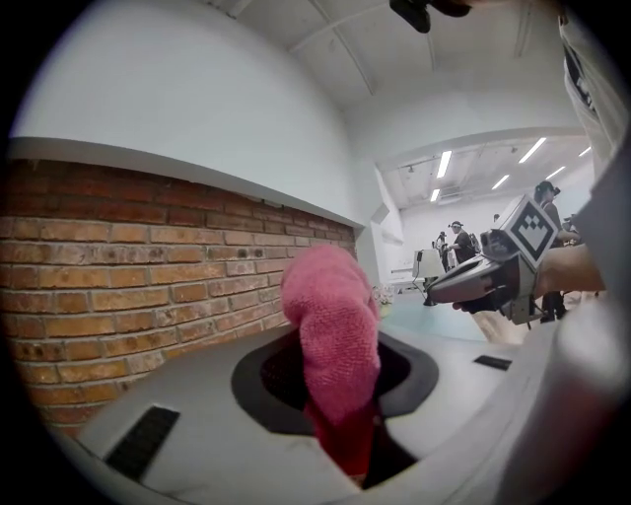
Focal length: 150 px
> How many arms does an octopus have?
Eight arms
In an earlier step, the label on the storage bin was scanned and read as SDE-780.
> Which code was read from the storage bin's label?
The code read from the label was SDE-780.
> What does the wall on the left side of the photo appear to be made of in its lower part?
The lower part of the wall appears to be made of brick.
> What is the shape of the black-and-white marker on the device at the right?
The marker is square and appears tilted like a diamond.
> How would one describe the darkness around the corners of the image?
Heavy black vignetting
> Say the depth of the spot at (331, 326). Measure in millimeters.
63 mm
